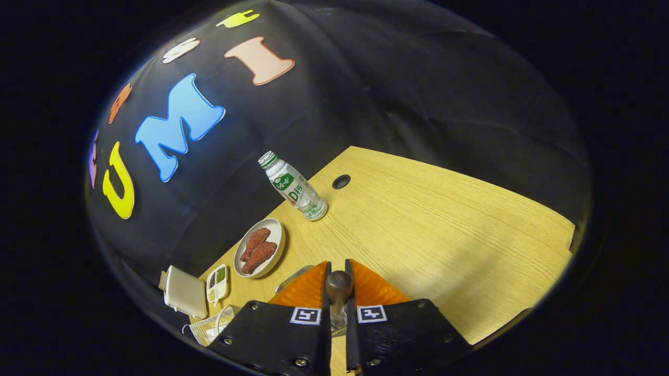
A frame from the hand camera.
[request] Tell me which of the wooden table located at (445, 235) and the small divided dish located at (217, 283) sits nearer to the lens.
(A) the small divided dish (B) the wooden table
[reply] (B)
[request] What's the distance from my viewpoint to the small white bottle located at (293, 187)?
(A) 65.3 cm (B) 33.2 cm (C) 23.6 cm (D) 46.5 cm
[reply] (B)
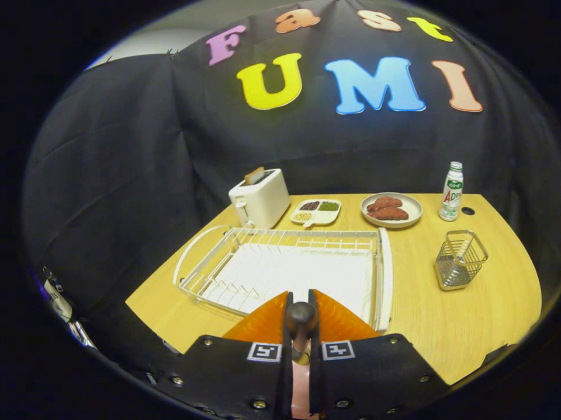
[request] Tell me which of the desk located at (437, 326) and the spot at (420, 292) sits nearer to the lens.
(A) the desk located at (437, 326) (B) the spot at (420, 292)
[reply] (A)
[request] What's the distance from my viewpoint to the spot at (343, 145)?
(A) 67.6 cm (B) 18.9 cm (C) 127.6 cm (D) 35.8 cm
[reply] (A)
